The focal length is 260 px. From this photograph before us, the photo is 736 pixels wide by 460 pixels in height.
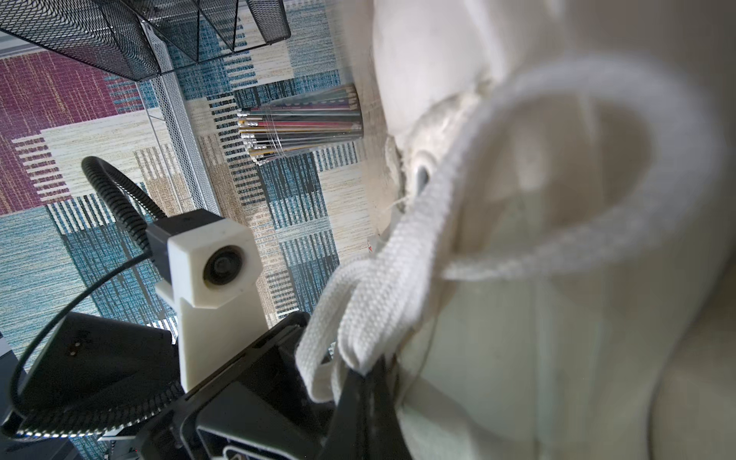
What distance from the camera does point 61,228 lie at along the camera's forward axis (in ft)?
1.966

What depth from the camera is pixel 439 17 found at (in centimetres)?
4.8

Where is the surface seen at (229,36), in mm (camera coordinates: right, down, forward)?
(-253, -335, 488)

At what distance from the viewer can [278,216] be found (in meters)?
0.677

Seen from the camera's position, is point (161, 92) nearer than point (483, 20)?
No

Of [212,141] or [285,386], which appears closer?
[285,386]

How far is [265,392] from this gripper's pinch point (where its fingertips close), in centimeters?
8.4

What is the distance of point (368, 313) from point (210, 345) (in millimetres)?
116

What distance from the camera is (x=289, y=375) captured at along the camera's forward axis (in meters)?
0.152

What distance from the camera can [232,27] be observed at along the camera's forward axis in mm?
487

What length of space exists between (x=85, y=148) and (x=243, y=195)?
0.335 metres

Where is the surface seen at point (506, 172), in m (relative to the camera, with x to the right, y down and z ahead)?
(0.025, -0.009, 0.046)

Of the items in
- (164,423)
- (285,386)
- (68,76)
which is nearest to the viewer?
(164,423)

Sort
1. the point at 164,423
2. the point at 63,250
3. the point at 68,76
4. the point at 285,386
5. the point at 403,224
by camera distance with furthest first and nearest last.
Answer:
the point at 63,250 > the point at 68,76 > the point at 285,386 > the point at 164,423 > the point at 403,224

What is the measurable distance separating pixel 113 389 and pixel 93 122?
67.6 centimetres

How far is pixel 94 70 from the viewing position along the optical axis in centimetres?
54.6

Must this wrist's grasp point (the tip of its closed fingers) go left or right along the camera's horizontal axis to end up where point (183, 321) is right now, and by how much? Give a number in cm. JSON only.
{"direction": "left", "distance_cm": 8.8}

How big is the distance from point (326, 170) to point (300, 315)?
1.695ft

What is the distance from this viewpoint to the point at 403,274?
0.067 metres

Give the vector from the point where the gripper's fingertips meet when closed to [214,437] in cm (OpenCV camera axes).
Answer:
(-6.5, 3.6, 1.9)

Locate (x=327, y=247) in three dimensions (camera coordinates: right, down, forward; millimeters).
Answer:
(-101, 52, 713)

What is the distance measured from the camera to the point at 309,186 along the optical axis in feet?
2.197

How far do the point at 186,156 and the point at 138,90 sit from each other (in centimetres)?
15.9

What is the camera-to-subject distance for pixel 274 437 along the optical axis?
0.346ft

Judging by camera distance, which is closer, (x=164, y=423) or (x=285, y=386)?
(x=164, y=423)

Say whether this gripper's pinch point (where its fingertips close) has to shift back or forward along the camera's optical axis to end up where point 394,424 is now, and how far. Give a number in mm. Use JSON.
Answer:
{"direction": "back", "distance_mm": 30}

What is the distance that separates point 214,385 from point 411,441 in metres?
0.107
